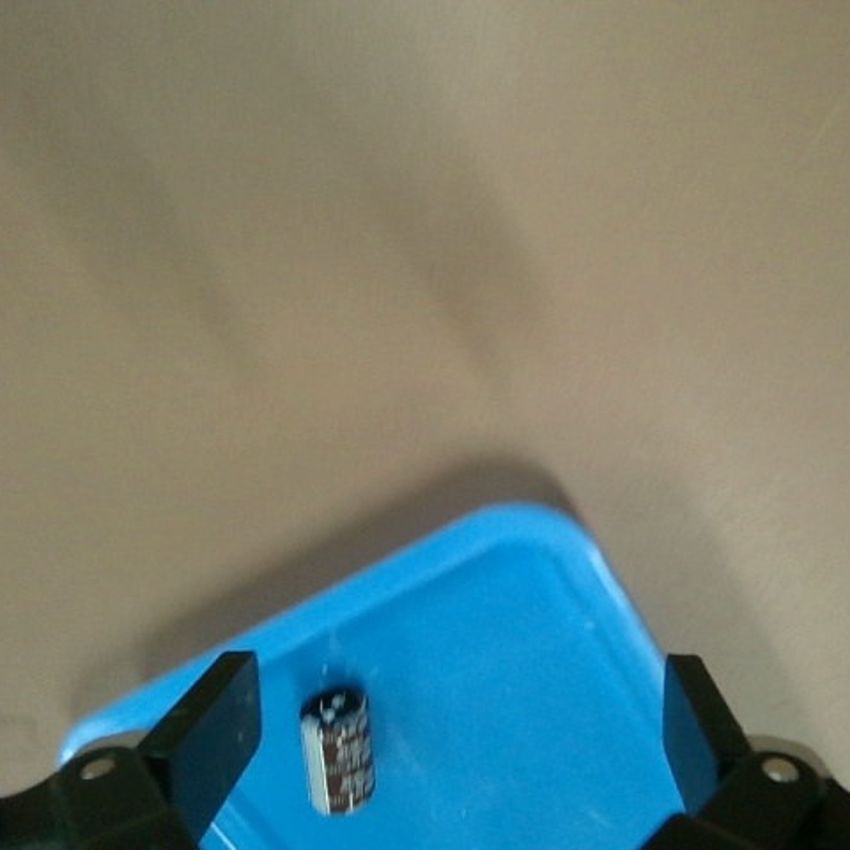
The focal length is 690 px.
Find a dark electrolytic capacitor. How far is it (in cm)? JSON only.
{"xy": [335, 716], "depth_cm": 30.6}
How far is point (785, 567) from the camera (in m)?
0.296
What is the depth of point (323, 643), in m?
0.308
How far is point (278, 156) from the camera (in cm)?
25.8
